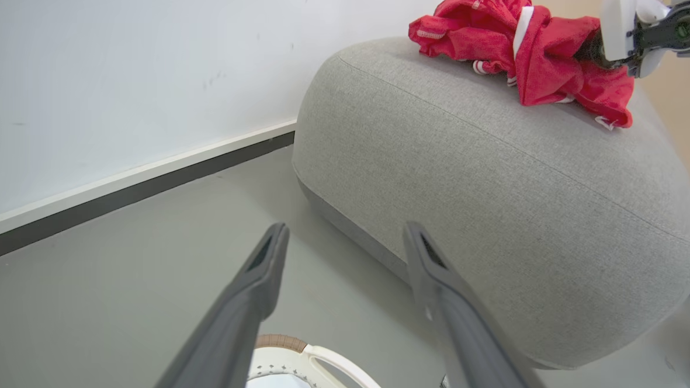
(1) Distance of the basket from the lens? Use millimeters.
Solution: 262 millimeters
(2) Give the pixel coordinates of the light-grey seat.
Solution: (490, 190)
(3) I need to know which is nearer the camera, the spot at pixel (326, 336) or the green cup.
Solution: not in the image
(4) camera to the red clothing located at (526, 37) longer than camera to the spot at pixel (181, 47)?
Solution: no
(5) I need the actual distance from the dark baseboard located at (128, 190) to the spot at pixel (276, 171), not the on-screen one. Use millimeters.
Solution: 305 millimeters
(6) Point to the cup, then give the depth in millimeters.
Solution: not visible
